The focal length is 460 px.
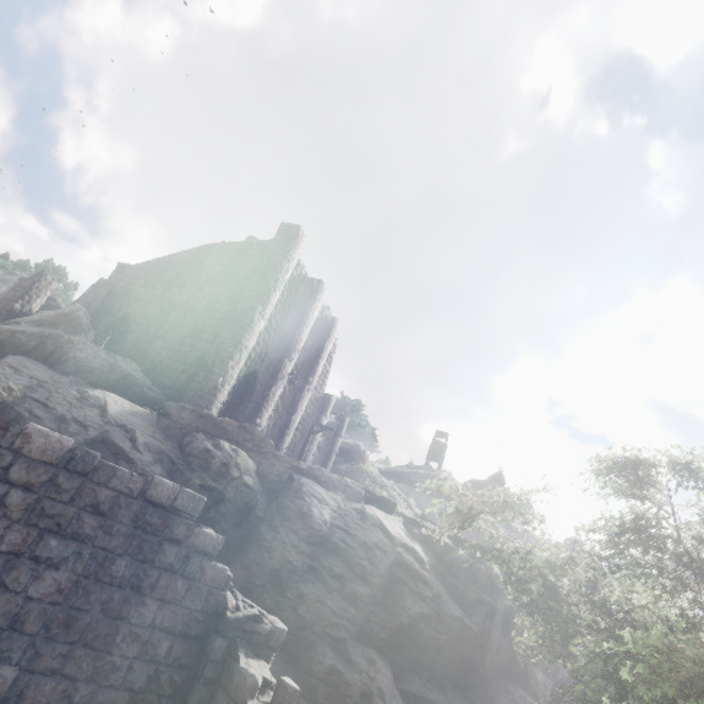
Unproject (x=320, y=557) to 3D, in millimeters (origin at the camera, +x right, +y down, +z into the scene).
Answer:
(-1039, 6819, 15758)

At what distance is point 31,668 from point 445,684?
1490 centimetres

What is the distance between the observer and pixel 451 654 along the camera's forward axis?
16836 mm

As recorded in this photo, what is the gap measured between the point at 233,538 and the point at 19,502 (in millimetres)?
10003

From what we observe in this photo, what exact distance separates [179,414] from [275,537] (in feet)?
19.7

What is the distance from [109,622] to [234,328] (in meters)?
17.4

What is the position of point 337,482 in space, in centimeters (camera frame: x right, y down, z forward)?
(-58, 540, 1954)

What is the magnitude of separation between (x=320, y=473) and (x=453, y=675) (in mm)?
8743

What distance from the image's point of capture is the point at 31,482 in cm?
715

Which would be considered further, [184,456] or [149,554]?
[184,456]

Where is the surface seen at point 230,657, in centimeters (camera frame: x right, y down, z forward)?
(-209, 528, 834)

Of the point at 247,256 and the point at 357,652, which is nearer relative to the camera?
the point at 357,652

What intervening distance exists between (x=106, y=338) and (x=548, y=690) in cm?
2714

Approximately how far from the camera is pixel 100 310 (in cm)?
2681

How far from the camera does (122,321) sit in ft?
86.8

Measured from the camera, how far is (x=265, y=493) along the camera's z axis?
1771 centimetres

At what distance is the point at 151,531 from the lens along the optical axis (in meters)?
8.09

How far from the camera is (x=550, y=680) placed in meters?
20.0

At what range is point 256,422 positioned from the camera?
26909 millimetres

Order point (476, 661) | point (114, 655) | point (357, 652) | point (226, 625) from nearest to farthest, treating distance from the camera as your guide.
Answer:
point (114, 655) < point (226, 625) < point (357, 652) < point (476, 661)

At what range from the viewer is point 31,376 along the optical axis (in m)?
15.7

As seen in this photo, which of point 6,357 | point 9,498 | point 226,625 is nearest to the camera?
point 9,498

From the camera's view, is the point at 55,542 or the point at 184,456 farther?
the point at 184,456
